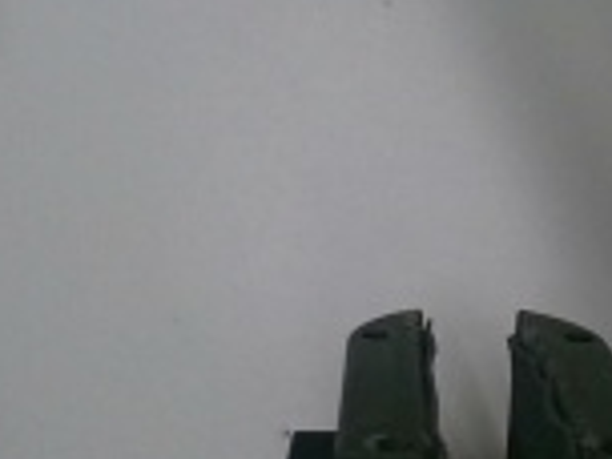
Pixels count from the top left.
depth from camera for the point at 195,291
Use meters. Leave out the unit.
0.134

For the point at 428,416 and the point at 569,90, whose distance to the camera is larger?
point at 569,90

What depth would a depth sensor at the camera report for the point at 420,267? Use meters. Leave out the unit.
0.129

